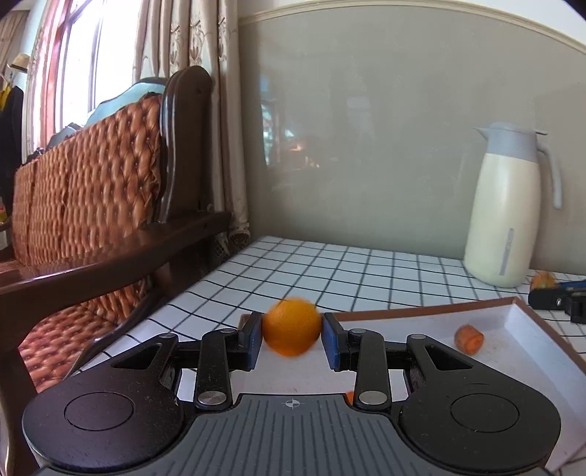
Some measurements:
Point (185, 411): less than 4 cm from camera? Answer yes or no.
No
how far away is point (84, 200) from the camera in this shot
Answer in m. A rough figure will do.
I'd estimate 0.57 m.
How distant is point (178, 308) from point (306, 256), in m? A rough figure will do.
About 0.25 m.
